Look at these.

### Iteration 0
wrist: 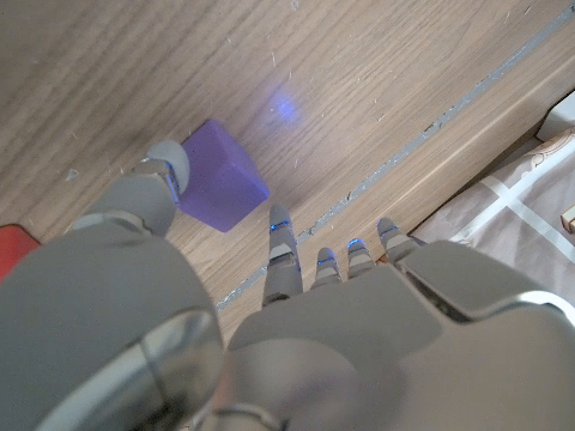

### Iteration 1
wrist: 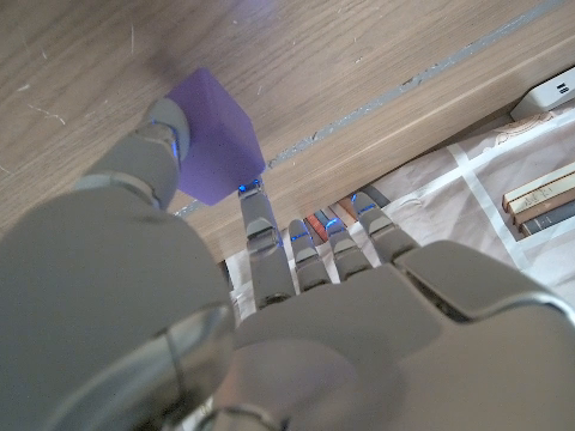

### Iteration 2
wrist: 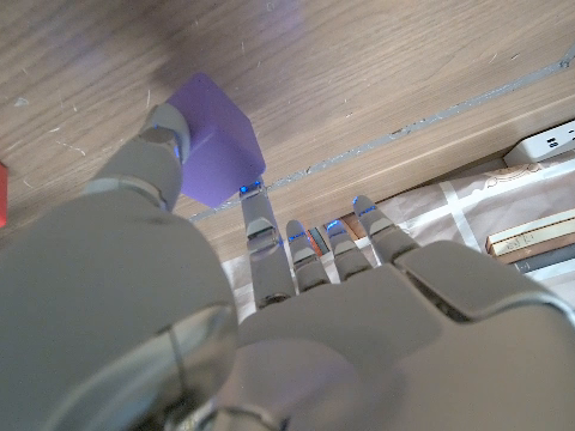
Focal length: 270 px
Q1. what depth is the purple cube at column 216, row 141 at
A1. 127 millimetres

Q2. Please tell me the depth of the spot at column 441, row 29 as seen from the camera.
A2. 185 millimetres

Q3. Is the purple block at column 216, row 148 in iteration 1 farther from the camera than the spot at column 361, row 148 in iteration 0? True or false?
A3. false

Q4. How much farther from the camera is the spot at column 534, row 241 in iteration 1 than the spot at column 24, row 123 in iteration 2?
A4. 218 millimetres

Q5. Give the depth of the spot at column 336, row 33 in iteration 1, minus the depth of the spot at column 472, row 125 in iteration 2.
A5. -142 millimetres

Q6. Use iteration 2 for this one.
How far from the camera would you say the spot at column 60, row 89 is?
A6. 161 millimetres

